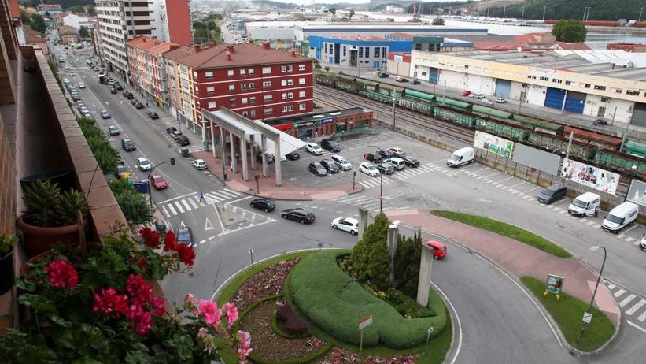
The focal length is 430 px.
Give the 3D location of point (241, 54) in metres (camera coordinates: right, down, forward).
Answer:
(-11.12, -17.42, 59.34)

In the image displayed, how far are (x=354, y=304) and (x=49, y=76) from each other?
65.2 ft

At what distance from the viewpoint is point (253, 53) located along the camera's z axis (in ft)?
197

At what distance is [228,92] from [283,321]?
39.0 metres

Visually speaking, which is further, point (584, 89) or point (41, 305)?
point (584, 89)

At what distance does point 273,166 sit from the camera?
160 feet

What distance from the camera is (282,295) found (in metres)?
26.4

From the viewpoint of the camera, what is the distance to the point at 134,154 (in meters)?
53.5

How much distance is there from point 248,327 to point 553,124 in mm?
53285

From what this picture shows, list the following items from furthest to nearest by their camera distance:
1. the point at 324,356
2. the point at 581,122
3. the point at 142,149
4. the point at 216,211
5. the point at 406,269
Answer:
the point at 581,122 → the point at 142,149 → the point at 216,211 → the point at 406,269 → the point at 324,356

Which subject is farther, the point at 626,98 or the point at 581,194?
the point at 626,98

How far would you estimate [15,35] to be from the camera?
86.8 ft

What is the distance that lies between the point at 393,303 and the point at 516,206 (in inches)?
797

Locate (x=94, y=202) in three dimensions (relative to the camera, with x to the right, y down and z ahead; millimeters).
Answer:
(-4235, 387, 7970)

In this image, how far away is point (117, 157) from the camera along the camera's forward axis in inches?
1624

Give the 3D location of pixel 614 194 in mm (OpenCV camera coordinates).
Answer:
(26240, 1105, 39391)

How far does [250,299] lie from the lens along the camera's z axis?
26.1 meters

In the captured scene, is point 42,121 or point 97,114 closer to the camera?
point 42,121

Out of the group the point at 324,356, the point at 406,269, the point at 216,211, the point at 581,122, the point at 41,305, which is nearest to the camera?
the point at 41,305

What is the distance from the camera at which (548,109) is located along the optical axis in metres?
76.2

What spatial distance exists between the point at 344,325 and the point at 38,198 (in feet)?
60.4

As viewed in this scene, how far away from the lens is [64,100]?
1666 centimetres

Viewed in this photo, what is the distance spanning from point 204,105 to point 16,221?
5082cm
